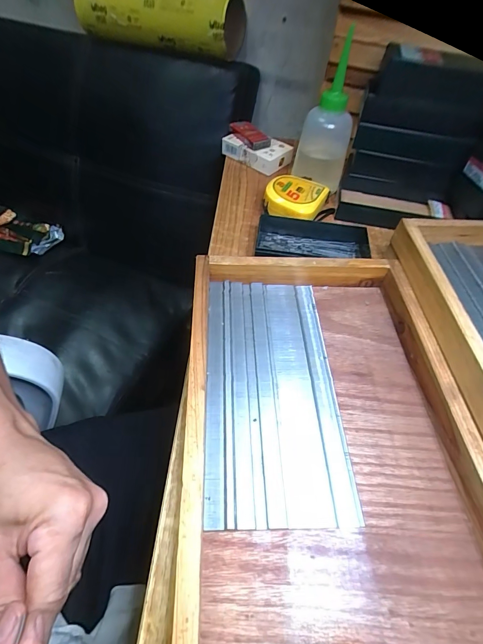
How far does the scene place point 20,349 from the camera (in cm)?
42.0

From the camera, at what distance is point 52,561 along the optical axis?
19.0 centimetres

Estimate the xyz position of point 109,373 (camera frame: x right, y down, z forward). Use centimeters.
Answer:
(-26.8, 10.4, 69.2)

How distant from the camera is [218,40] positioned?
0.605m

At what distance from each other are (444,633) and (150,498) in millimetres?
365

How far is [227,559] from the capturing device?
205 millimetres

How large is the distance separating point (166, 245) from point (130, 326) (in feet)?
1.123

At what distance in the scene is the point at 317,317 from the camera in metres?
0.327

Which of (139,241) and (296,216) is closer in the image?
(296,216)

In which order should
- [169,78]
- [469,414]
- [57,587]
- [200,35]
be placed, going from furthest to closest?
[169,78] → [200,35] → [469,414] → [57,587]

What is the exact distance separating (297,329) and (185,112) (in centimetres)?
69.7

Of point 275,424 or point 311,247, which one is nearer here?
point 275,424

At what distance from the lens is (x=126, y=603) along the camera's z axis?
13.94 inches

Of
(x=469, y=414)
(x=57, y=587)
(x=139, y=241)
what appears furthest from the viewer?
(x=139, y=241)

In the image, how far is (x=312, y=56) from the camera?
23.78 inches

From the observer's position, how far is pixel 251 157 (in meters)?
0.489

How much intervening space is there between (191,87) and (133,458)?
2.401 feet

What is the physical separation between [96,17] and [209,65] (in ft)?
0.949

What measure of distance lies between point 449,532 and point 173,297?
0.689 metres

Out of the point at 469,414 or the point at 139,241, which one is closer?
the point at 469,414

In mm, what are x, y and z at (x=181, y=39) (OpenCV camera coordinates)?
(-114, -540, 652)

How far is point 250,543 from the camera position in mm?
211

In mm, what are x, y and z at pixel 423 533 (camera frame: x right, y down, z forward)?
(117, 136, 219)
